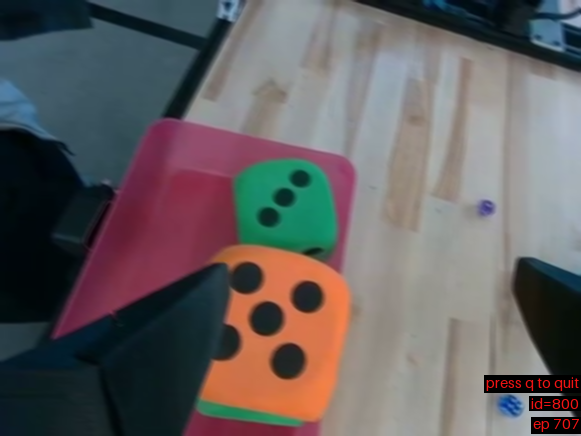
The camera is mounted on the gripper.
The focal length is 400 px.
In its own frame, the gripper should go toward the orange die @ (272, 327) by 4.6cm to the left and 6.4cm down.
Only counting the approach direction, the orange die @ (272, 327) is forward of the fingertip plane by 6.7cm.
